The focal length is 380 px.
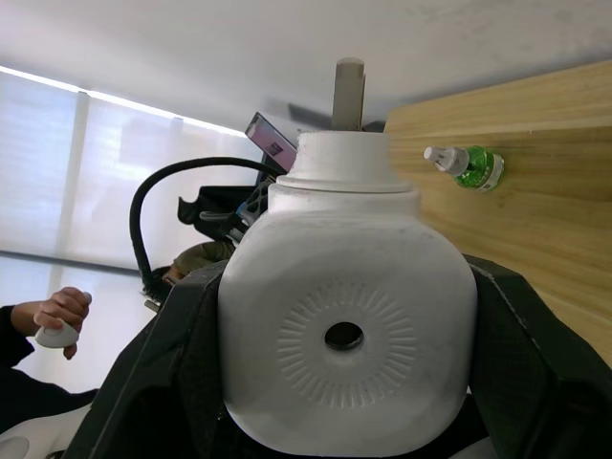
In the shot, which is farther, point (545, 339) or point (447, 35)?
point (447, 35)

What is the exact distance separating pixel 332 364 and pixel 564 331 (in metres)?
0.043

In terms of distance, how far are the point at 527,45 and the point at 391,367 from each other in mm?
443

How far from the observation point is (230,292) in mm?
77

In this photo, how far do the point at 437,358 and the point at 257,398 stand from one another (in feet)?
0.128

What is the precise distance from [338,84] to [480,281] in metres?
0.056

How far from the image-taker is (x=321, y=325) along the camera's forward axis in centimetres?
7.8

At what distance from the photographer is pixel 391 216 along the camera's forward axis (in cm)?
7.9

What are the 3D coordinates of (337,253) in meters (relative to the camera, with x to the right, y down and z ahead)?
(0.006, 0.005, 0.074)

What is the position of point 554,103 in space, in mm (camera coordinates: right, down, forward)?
(240, -120, 361)

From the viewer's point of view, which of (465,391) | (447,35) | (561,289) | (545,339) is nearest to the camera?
(545,339)

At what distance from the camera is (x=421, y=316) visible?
76mm

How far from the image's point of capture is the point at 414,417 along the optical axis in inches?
3.14

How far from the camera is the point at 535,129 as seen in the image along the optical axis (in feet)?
1.228

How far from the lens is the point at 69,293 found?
0.660 meters

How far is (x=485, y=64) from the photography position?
46.2 cm

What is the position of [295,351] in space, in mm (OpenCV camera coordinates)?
(-3, 26, 79)

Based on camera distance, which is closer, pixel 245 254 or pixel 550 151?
pixel 245 254

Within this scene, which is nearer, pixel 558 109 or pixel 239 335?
pixel 239 335

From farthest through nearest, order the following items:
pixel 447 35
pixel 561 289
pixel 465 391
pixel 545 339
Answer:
1. pixel 447 35
2. pixel 561 289
3. pixel 465 391
4. pixel 545 339

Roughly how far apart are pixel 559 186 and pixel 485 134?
12.7cm

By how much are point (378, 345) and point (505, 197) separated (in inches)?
14.68

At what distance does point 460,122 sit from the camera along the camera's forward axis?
0.488m
